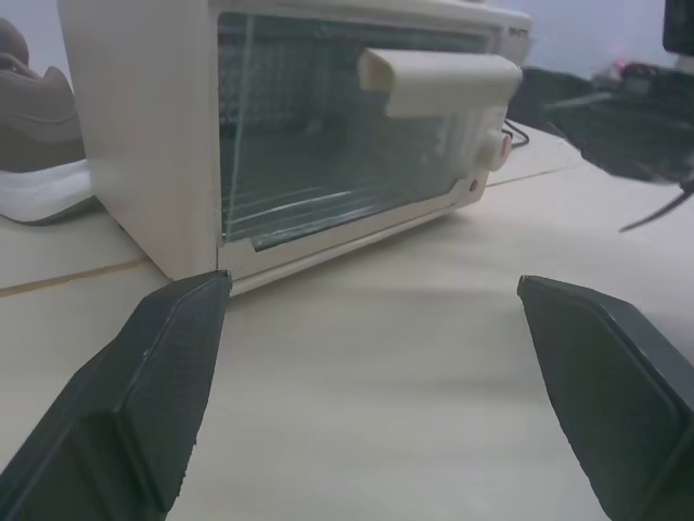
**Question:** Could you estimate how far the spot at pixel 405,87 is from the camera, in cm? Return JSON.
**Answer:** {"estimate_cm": 22.6}

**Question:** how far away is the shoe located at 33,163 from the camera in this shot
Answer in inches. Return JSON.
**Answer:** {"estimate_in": 11.4}

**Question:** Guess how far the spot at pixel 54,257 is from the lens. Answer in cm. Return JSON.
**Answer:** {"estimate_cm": 28.5}

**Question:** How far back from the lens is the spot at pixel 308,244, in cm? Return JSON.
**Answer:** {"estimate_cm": 26.9}

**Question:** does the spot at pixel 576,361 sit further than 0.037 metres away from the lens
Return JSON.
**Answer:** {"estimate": true}

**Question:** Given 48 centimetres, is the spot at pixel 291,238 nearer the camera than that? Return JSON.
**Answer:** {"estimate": true}

